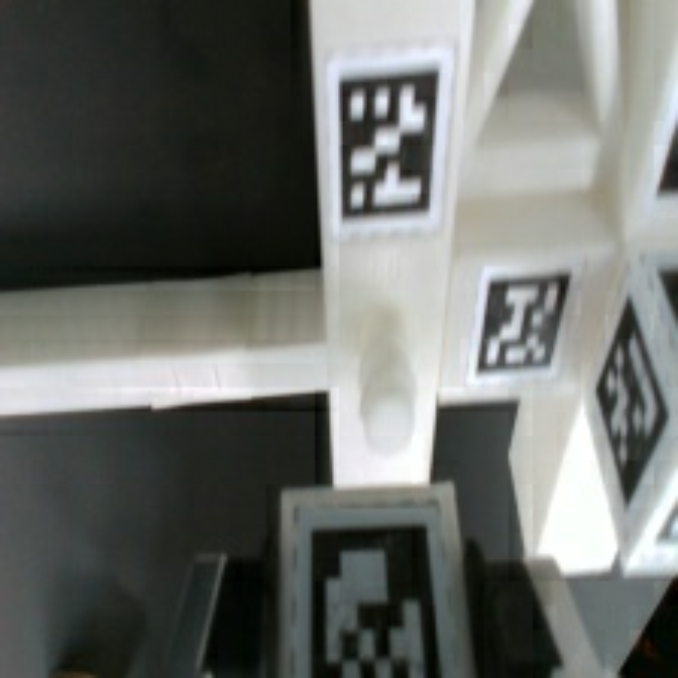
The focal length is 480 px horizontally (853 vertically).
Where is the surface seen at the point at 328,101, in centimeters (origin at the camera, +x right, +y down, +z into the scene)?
(-0.3, -2.7, 9.7)

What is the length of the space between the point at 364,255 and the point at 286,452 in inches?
8.22

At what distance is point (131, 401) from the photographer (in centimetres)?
24.2

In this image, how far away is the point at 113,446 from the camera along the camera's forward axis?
1.004ft

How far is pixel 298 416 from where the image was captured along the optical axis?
297 millimetres

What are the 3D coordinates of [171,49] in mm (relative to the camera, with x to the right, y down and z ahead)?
(-72, -66, 199)

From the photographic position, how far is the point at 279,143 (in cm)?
21.8

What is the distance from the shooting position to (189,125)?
0.214 metres

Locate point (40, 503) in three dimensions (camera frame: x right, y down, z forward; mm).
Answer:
(-210, 66, 332)

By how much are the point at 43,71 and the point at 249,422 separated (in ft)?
0.492

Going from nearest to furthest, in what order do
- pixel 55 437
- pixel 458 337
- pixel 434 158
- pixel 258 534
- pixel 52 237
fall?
pixel 434 158, pixel 458 337, pixel 52 237, pixel 55 437, pixel 258 534

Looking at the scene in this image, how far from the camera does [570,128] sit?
11.4cm

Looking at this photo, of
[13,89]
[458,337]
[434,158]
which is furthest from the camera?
[13,89]

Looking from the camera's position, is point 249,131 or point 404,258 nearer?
point 404,258

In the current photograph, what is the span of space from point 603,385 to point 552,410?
32mm

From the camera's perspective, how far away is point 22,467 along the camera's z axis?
0.314m

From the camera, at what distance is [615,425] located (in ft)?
0.388

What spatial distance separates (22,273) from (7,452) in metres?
0.099

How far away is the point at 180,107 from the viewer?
0.210 metres

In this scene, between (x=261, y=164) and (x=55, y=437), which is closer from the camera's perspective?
(x=261, y=164)

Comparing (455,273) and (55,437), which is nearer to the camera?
(455,273)

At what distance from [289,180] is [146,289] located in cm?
8.4
